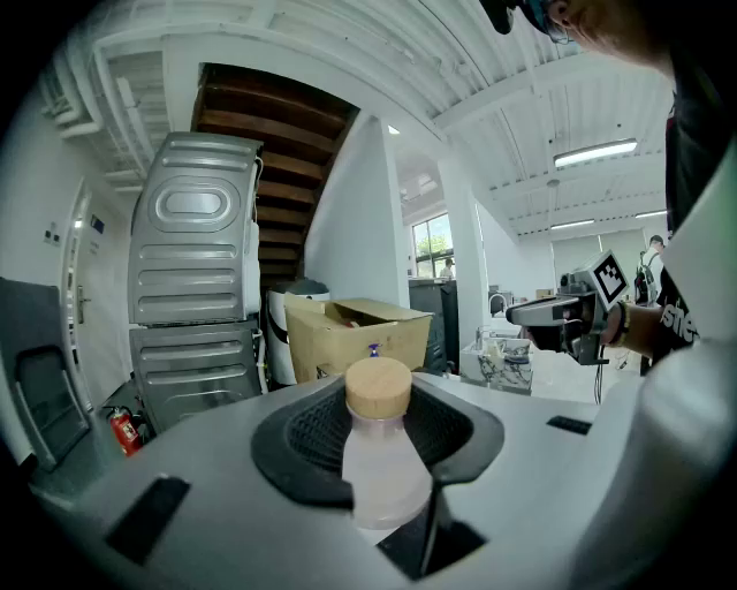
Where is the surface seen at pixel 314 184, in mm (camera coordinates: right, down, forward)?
(-556, -1090, 1542)

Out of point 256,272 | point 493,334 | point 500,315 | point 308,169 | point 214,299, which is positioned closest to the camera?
point 214,299

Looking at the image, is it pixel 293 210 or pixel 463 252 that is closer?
pixel 463 252

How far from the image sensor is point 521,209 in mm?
2783

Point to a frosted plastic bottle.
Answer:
[381, 461]

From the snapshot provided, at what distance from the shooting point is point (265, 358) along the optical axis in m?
0.656

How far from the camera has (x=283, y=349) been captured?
1.166 meters

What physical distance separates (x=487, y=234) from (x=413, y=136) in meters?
4.514

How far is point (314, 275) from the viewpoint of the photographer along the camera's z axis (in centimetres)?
201.7

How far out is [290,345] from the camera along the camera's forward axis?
773 mm

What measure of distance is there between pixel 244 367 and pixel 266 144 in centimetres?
163.3

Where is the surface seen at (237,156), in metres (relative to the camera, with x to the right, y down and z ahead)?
(-0.576, -0.598, 0.528)

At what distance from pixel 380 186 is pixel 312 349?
3.666 ft

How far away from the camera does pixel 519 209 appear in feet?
9.180

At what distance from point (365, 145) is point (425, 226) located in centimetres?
329.1

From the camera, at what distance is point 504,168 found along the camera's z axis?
176.1cm

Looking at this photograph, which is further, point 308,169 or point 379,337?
point 308,169

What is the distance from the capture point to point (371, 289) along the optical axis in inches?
47.70
